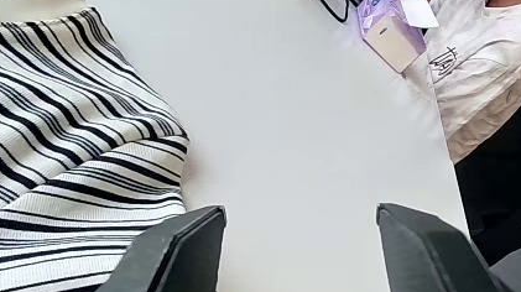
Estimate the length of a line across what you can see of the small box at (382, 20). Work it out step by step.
True size ≈ 14.2 cm
Opposite edges: (364, 0), (415, 57)
Apparent size = √((415 - 364)² + (57 - 0)²) = 76 px
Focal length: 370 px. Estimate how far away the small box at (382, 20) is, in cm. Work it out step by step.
Distance from the camera = focal length × true size / apparent size = 370 × 14.2 / 76 = 69.1 cm
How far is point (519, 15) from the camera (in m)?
0.81
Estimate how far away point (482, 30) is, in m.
0.85
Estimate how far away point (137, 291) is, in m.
0.06
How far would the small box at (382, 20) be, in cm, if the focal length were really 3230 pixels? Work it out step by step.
Distance from the camera = focal length × true size / apparent size = 3230 × 14.2 / 76 = 603.5 cm
